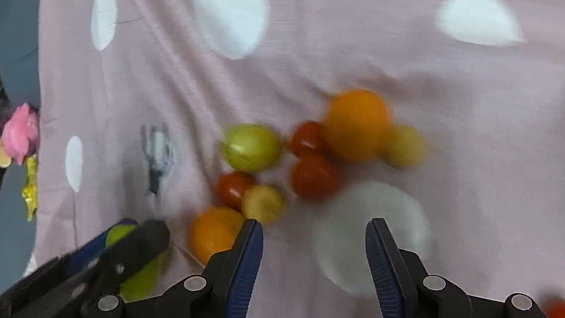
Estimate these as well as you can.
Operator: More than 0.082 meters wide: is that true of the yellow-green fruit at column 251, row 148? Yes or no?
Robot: No.
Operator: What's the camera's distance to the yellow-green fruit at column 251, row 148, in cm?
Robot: 19.3 centimeters.
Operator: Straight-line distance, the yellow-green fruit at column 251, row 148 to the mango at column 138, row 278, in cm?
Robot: 10.7 centimeters.
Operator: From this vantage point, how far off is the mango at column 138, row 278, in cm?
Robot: 12.7 centimeters.
